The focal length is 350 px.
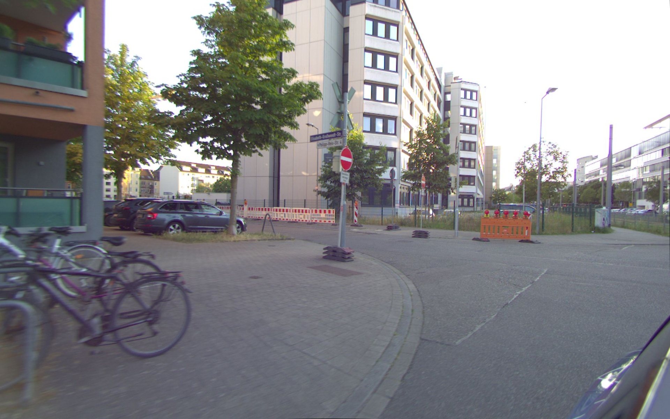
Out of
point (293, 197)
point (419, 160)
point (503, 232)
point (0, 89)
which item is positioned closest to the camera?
point (0, 89)

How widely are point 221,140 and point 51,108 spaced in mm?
5634

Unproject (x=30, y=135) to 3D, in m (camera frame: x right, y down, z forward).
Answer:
(-7.92, -1.77, 9.13)

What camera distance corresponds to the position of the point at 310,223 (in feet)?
78.4

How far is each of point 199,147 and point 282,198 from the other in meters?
21.7

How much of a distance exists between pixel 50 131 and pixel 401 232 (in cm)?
1484

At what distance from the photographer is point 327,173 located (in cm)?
2767

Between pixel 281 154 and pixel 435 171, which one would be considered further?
pixel 281 154

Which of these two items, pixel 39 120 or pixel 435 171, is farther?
pixel 435 171

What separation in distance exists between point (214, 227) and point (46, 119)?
752cm

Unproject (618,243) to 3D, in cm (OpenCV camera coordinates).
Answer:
(1202, 153, 1444)

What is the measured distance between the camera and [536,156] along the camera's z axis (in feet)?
71.0

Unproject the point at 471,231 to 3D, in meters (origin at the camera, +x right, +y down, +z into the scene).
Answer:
(7.51, 1.33, 18.41)

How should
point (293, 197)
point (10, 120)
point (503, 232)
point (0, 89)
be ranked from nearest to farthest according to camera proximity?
point (0, 89) < point (10, 120) < point (503, 232) < point (293, 197)

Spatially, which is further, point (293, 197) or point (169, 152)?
point (293, 197)

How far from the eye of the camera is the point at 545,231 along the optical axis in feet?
61.4

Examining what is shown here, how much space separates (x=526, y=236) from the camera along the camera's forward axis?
15.5m

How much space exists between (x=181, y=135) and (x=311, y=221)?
42.8ft

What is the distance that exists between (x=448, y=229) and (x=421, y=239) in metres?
5.06

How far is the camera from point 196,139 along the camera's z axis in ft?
38.8

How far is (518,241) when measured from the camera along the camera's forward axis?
15.1m

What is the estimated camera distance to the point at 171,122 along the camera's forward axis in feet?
39.0

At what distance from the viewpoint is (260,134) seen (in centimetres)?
1306
